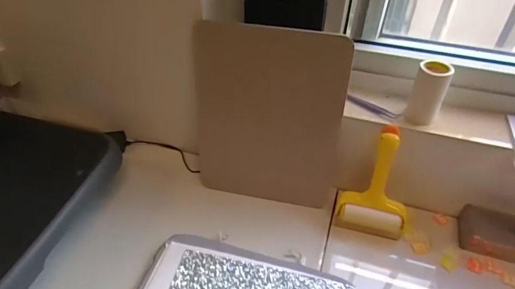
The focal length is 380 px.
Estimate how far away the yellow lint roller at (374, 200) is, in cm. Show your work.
Edge pixels: (388, 124), (366, 233)
True span ≈ 20.4 cm
Span in pixels = sqrt((388 - 366)^2 + (233 - 124)^2) = 111 px
Depth = focal length * true span / span in pixels = 380 * 20.4 / 111 = 69.8 cm
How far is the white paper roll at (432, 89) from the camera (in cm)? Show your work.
Edge pixels: (439, 60), (417, 125)
True span ≈ 11.7 cm
Span in pixels = sqrt((439 - 417)^2 + (125 - 60)^2) = 69 px
Depth = focal length * true span / span in pixels = 380 * 11.7 / 69 = 64.4 cm
